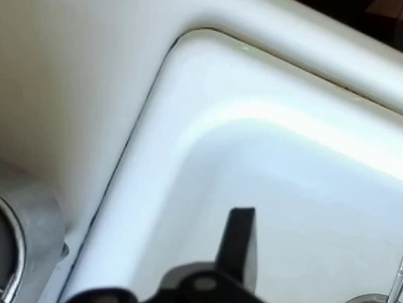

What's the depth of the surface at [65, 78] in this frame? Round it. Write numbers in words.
eighteen inches
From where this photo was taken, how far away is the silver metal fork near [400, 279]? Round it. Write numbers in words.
twenty-five inches
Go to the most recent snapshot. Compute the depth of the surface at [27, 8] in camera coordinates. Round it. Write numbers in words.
eighteen inches
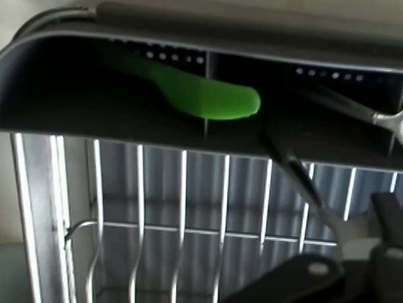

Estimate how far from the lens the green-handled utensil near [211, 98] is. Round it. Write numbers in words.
eleven inches
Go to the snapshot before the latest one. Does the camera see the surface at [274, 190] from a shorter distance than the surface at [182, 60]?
no
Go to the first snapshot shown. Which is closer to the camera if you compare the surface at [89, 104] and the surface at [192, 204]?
the surface at [89, 104]
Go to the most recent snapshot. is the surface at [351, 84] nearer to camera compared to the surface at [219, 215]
yes
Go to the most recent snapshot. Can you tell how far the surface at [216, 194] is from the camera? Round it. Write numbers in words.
seventeen inches
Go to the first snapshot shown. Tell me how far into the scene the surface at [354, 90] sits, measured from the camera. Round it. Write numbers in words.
seventeen inches
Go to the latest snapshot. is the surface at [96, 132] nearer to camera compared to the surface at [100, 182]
yes
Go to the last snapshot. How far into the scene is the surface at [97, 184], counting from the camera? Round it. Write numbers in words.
seventeen inches
